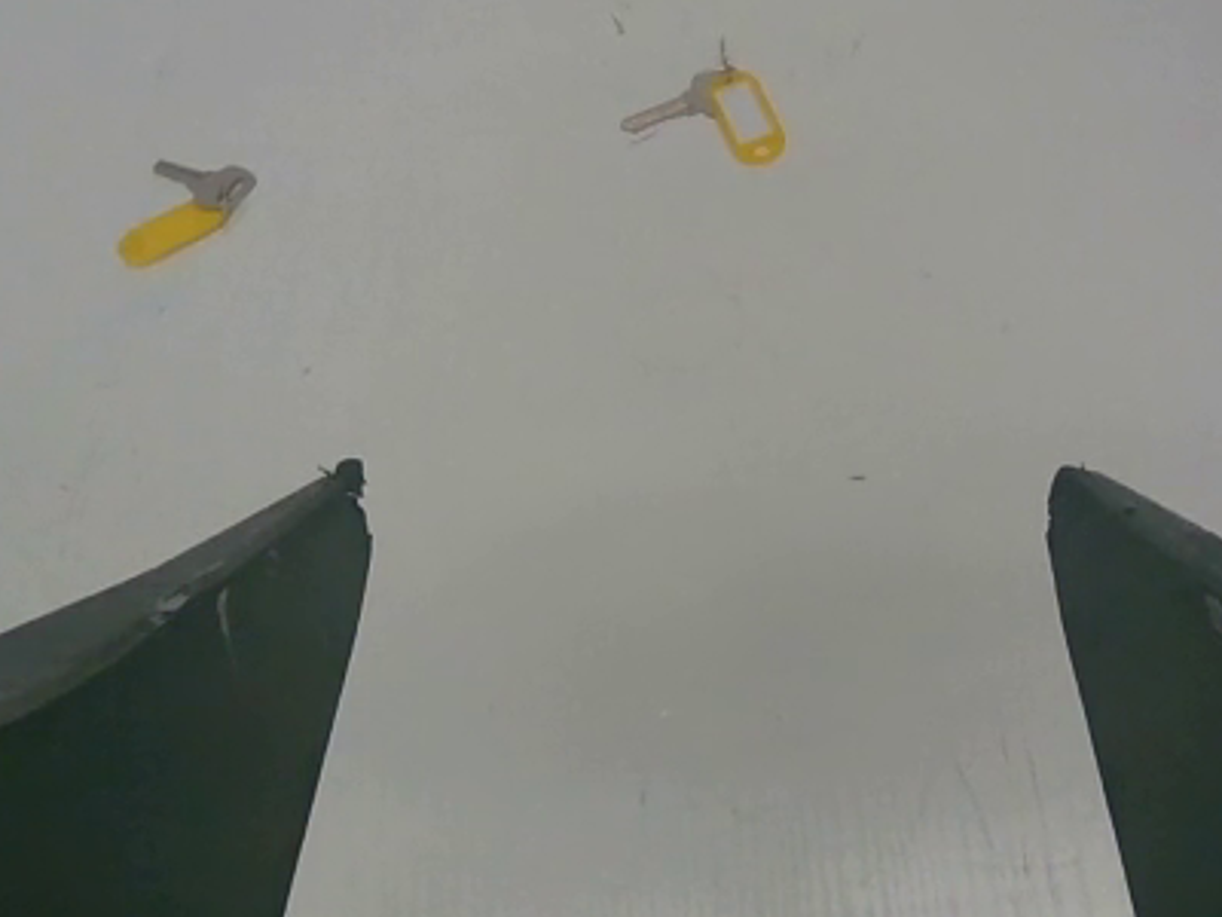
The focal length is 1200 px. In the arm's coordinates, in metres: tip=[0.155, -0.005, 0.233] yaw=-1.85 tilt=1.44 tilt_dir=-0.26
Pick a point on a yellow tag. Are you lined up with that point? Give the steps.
Yellow tag: pixel (184, 224)
Going straight down, the gripper lands at: (829, 828)
Error right in the image ≈ -0.255 m
Error up in the image ≈ 0.245 m
Image right, in the arm's axes = (cos(yaw), sin(yaw)) = (cos(-1.85), sin(-1.85)) = (-0.276, -0.961)
Image up, in the arm's axes = (-sin(yaw), cos(yaw)) = (0.961, -0.276)
Move = error right · image right + error up · image up = -0.255 · (-0.276, -0.961) + 0.245 · (0.961, -0.276) = (0.306, 0.177) m
Target = tip + move = (0.155, -0.005) + (0.306, 0.177) = (0.461, 0.172) m
Distance to move = √(0.306² + 0.177²) = 0.354 m
Lined up (within 0.02 m)? 0.354 ≥ 0.02, so no
